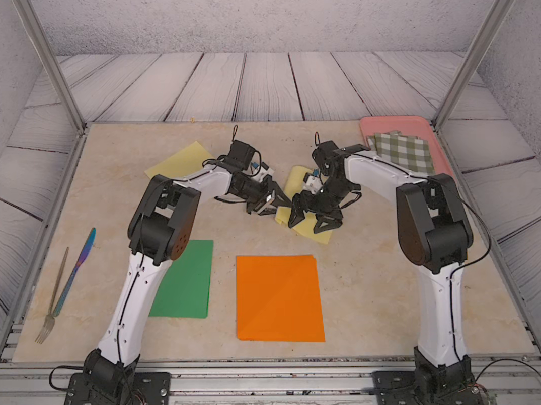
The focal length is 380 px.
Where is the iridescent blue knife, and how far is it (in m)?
(86, 250), 0.951 m
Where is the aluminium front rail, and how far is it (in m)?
(212, 399), 0.741 m
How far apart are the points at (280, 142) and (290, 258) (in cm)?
38.5
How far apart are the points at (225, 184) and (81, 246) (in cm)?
42.9
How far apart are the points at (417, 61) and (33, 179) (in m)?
1.116
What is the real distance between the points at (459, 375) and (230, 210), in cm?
58.4
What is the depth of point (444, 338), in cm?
62.5
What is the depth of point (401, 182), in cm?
62.2
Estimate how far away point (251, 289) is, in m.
0.886
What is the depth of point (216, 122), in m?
1.262
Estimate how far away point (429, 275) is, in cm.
59.0
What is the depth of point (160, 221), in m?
0.654
